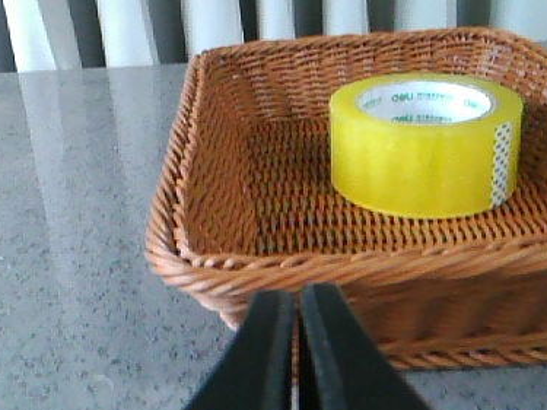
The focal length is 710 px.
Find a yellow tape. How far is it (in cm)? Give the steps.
Position in the image: (422, 142)
Endpoints: (331, 145), (518, 145)
Size in pixels = 518 - 331 = 187 px
Real size ≈ 10.4 cm
Depth = focal length * real size / size in pixels = 710 * 10.4 / 187 = 39.5 cm
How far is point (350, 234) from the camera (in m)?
0.378
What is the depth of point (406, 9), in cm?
77.5
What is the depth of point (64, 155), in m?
0.534
